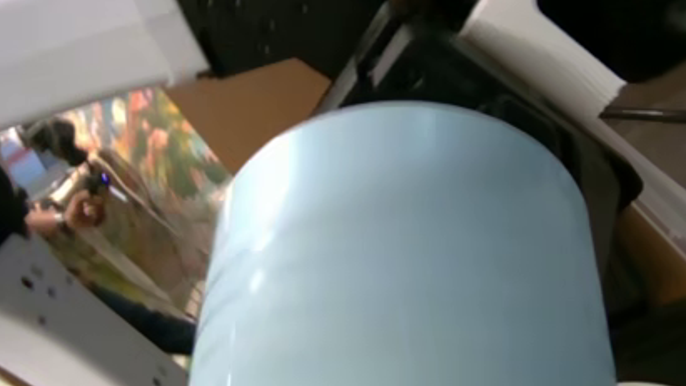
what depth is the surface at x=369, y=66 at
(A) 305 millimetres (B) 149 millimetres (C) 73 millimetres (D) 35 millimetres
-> (B)
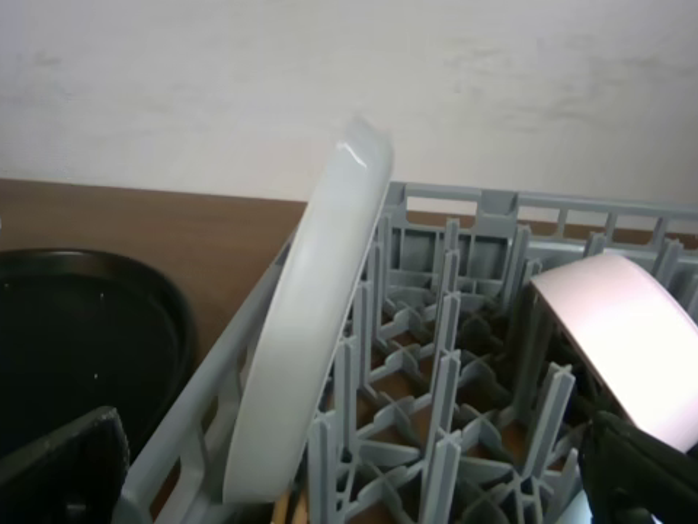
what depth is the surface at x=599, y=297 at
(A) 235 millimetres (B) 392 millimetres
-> (A)
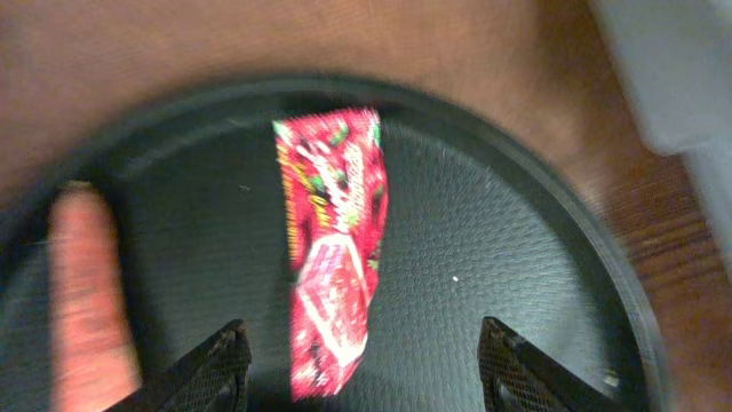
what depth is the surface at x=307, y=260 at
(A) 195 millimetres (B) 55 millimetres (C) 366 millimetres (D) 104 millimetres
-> (A)
